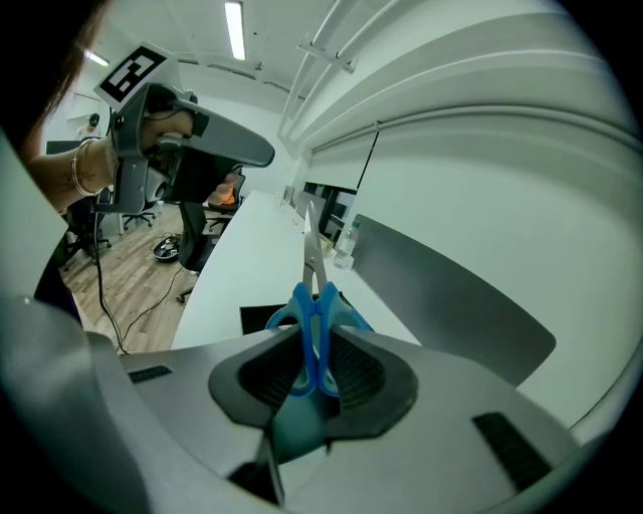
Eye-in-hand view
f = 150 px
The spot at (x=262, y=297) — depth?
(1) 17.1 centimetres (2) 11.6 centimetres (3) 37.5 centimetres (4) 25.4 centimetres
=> (3) 37.5 centimetres
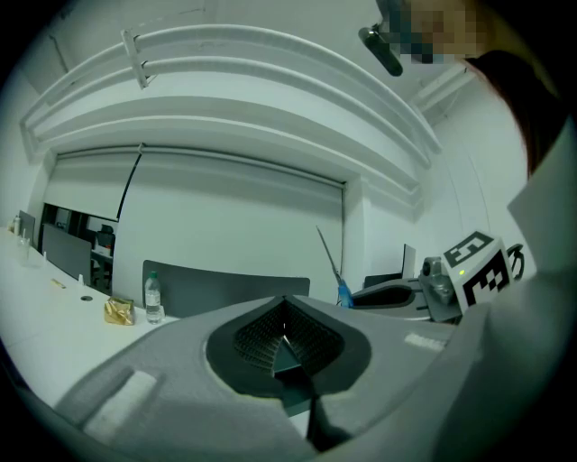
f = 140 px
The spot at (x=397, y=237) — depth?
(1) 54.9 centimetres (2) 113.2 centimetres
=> (2) 113.2 centimetres
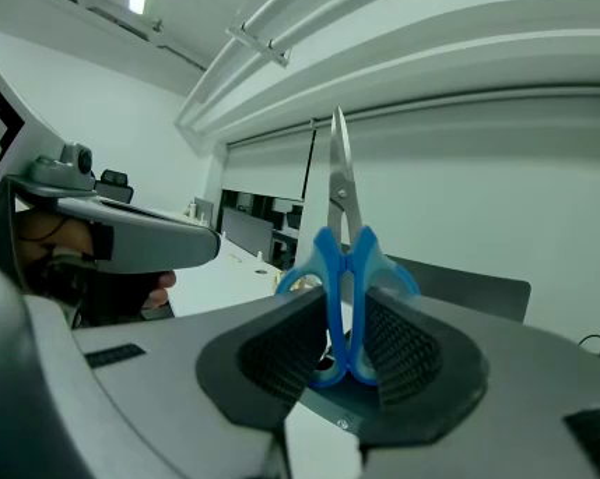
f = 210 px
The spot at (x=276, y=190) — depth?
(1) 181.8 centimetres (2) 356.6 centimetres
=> (1) 181.8 centimetres
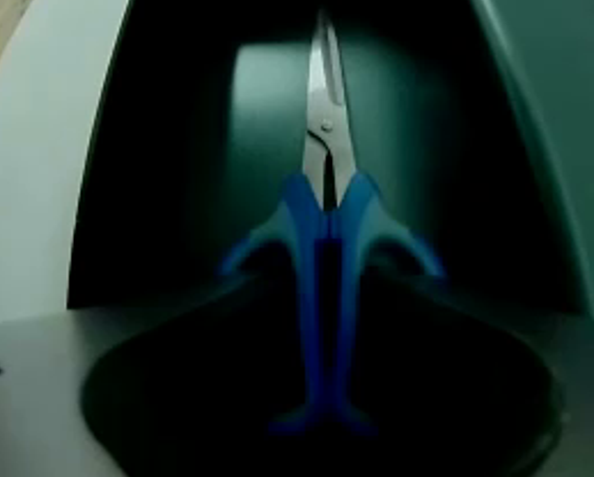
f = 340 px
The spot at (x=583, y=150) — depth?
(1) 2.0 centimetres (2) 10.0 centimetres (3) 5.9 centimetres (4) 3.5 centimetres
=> (3) 5.9 centimetres
